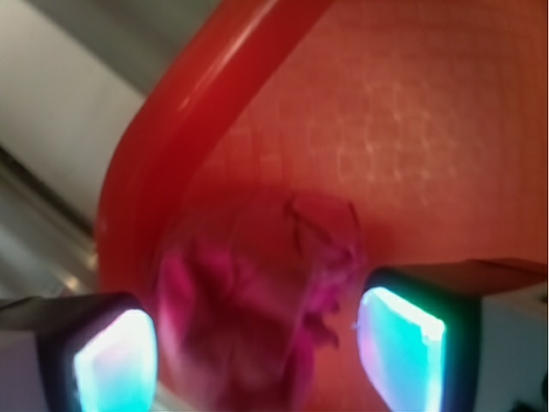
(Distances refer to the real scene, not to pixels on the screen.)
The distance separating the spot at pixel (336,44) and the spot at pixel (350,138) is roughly 2.9 cm.
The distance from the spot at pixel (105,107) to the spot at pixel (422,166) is 10.3 cm.
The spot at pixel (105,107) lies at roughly 8.5 cm from the camera.
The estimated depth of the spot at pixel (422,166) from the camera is 9.1 cm.
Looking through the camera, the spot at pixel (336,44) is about 8.4 cm away.
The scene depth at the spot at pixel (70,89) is 8.4 cm.
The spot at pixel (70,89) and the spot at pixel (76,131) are 1.3 cm apart.
